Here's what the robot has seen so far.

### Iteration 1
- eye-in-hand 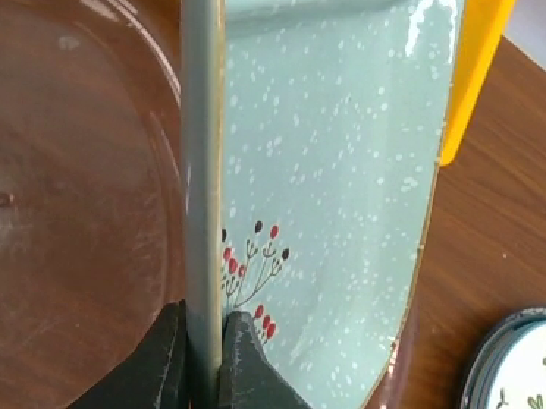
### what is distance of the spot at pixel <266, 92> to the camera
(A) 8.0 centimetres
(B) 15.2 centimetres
B

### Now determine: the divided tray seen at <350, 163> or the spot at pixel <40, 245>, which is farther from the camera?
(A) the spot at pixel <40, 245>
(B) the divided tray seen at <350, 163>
A

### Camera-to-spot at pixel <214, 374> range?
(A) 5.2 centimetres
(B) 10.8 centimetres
B


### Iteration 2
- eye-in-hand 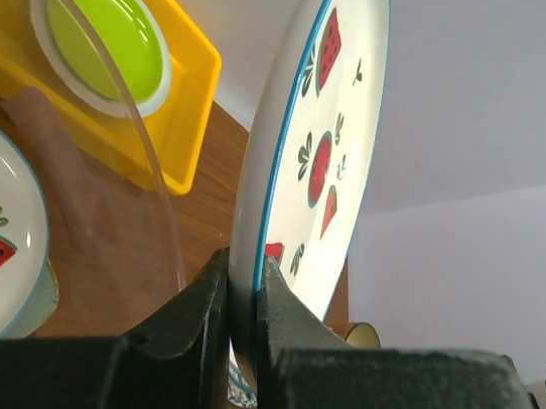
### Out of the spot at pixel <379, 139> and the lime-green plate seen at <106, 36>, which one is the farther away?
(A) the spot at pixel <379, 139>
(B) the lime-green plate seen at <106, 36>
A


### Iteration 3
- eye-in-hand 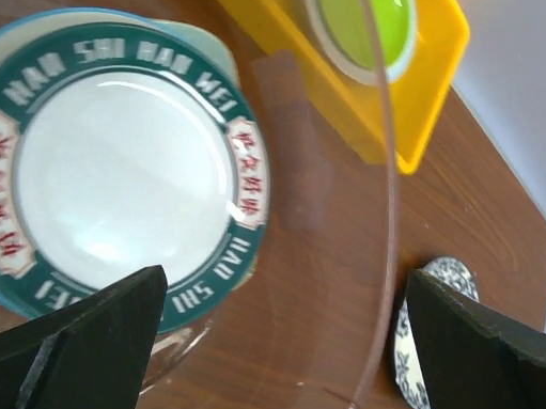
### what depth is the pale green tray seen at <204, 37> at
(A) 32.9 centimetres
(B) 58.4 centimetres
A

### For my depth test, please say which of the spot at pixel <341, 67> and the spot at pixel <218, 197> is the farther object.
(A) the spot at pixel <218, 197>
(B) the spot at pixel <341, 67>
B


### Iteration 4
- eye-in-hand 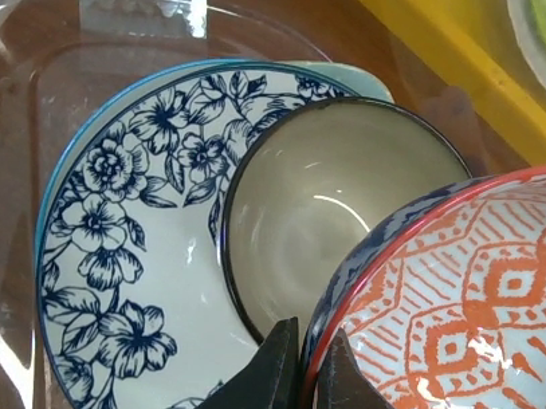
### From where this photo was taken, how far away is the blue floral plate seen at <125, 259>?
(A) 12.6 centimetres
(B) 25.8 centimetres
B

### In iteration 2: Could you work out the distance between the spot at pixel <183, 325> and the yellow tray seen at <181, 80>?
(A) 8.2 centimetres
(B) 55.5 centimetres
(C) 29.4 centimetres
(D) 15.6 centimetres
B

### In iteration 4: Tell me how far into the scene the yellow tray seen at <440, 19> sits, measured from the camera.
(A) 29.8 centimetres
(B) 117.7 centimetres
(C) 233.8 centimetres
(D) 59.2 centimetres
A

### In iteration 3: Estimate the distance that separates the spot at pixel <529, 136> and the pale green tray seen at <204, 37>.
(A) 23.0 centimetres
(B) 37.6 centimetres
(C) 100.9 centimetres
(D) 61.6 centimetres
D

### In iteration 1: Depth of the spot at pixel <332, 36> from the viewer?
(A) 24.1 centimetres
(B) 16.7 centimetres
B

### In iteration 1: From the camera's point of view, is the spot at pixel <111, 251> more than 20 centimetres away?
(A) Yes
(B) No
A

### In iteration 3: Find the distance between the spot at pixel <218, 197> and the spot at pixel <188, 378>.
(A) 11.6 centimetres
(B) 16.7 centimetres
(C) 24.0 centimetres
B

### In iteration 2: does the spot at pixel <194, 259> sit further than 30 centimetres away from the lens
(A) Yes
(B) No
A

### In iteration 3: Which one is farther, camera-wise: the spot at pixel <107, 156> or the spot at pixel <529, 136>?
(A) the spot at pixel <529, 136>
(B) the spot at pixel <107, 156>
A

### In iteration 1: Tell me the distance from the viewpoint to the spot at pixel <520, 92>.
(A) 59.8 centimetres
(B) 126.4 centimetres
A

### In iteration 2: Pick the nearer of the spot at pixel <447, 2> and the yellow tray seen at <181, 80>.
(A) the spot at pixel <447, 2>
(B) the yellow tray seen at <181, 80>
A

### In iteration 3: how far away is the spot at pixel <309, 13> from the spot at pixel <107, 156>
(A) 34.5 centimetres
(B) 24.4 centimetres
B

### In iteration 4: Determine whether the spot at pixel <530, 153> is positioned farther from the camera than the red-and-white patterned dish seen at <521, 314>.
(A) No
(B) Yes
B

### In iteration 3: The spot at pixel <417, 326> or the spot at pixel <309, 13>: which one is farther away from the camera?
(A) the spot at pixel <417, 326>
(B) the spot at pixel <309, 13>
B

